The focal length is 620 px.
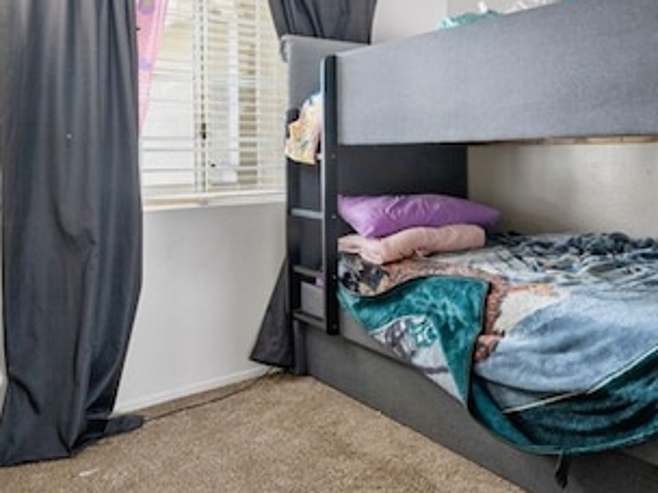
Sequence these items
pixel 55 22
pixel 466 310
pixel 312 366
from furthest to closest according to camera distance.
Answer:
pixel 312 366 → pixel 55 22 → pixel 466 310

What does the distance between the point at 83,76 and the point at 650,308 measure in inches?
81.2

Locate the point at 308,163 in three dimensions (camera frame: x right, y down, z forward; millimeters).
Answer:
(-73, -376, 2780)

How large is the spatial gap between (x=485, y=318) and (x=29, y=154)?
1665mm

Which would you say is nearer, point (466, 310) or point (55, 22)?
point (466, 310)

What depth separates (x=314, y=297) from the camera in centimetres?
278

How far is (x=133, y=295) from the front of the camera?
2.55 metres

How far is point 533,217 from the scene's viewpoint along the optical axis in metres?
2.90

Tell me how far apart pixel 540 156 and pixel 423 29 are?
1.04 meters

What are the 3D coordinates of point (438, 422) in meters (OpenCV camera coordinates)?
(0.39, 0.60, 2.14)

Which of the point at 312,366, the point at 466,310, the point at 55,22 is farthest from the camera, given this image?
the point at 312,366

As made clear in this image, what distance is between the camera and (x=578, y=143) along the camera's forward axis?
2.60 m

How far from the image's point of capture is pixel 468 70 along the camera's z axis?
5.86 ft

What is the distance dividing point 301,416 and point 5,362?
3.38 feet

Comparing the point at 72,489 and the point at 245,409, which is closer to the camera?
the point at 72,489

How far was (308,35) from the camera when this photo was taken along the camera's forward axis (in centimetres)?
291

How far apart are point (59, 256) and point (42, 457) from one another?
2.18 feet

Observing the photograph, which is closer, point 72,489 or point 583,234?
point 72,489

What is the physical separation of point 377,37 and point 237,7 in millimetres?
744

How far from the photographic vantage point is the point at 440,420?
2.13 m

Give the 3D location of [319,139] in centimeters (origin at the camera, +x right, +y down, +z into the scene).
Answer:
(-3, -46, 263)

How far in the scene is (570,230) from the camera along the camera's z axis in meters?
2.72

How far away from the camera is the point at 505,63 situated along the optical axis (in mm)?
1644
